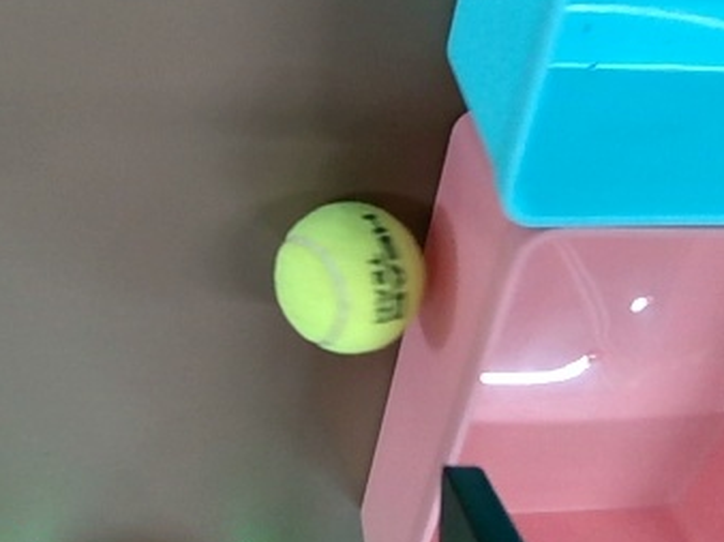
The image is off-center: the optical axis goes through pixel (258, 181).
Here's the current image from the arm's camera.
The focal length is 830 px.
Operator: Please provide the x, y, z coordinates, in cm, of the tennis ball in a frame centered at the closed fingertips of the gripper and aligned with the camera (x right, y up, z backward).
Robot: (4.8, 2.6, -17.4)
